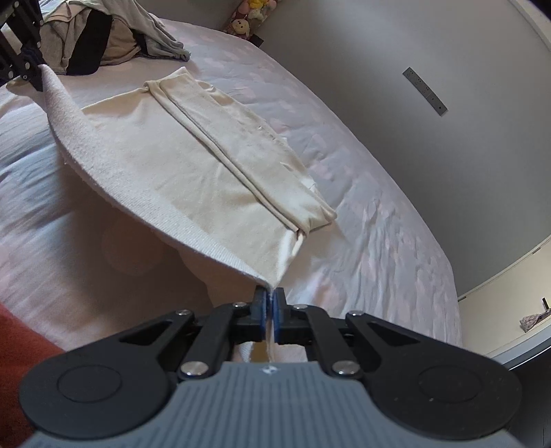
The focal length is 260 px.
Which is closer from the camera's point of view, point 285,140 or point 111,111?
point 111,111

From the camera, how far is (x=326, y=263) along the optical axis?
18.31 inches

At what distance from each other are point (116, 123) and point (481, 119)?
2.176m

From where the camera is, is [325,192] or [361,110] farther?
[361,110]

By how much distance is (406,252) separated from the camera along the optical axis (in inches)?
30.81

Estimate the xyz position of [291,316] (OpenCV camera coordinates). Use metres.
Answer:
(0.007, 0.033, 0.099)

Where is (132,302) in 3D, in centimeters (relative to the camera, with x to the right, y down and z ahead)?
(-14.3, 6.9, 22.4)

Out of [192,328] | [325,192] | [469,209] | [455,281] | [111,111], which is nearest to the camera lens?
[192,328]

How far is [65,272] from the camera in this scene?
0.189 meters

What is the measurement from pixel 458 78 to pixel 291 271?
2.000 m

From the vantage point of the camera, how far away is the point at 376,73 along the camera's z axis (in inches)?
61.21

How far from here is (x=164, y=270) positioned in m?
0.263

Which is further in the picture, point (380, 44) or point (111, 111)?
point (380, 44)

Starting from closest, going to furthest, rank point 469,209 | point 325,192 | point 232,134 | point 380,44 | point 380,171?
point 232,134 < point 325,192 < point 380,171 < point 380,44 < point 469,209

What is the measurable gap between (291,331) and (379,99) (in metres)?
2.032

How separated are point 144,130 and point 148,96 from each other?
12.1 cm

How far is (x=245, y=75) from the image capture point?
735 millimetres

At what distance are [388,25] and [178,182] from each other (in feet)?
6.659

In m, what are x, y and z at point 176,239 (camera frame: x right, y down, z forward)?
(-0.057, 0.004, 0.143)

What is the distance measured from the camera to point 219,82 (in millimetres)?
603

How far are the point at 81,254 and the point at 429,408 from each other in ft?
0.941

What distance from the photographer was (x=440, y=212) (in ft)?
5.905

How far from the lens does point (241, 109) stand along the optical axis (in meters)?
0.566
